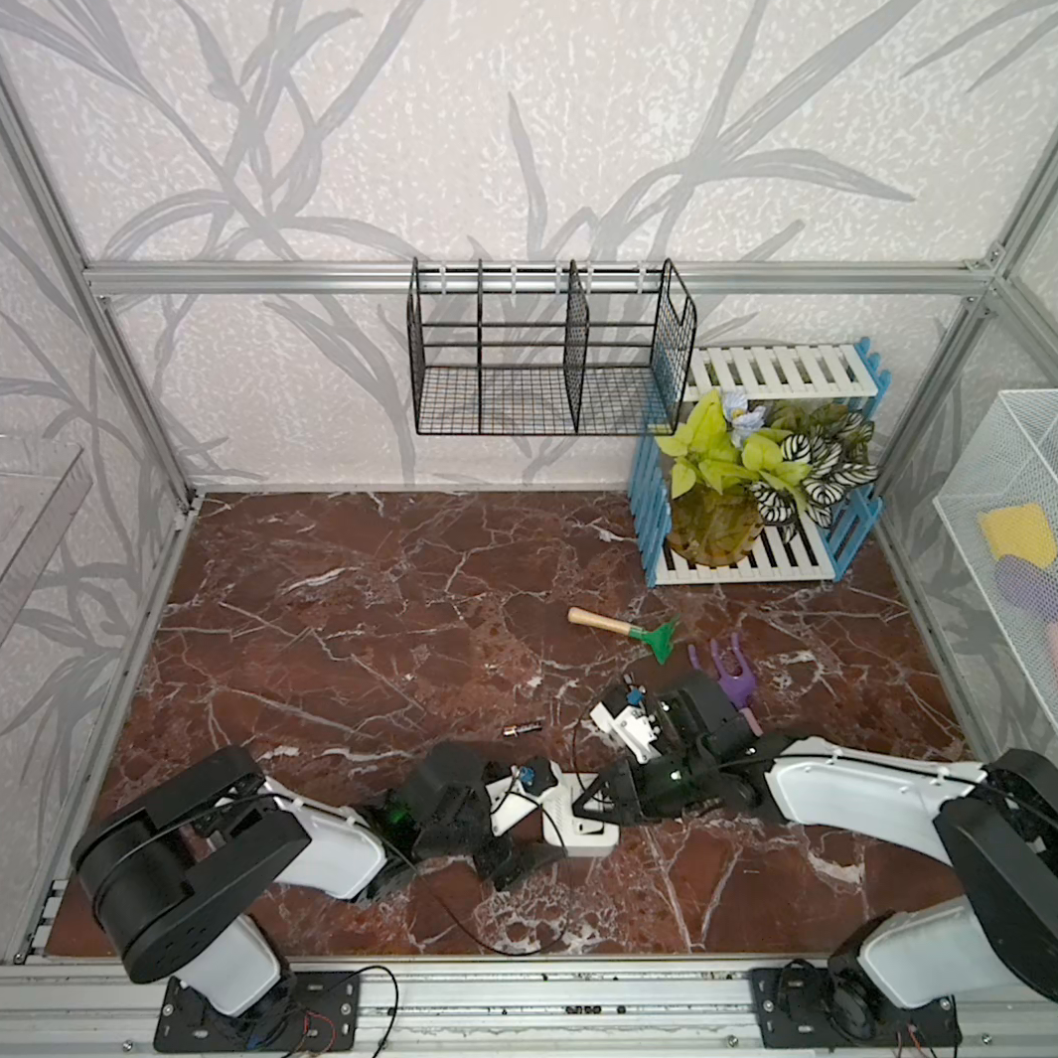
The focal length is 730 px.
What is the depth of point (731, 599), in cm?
108.9
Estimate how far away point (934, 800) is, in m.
0.499
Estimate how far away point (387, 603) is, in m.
1.089
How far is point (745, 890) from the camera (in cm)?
83.3
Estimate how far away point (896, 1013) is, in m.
0.632
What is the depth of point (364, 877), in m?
0.637
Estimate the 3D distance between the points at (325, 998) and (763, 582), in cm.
79.2
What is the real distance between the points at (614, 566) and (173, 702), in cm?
66.1
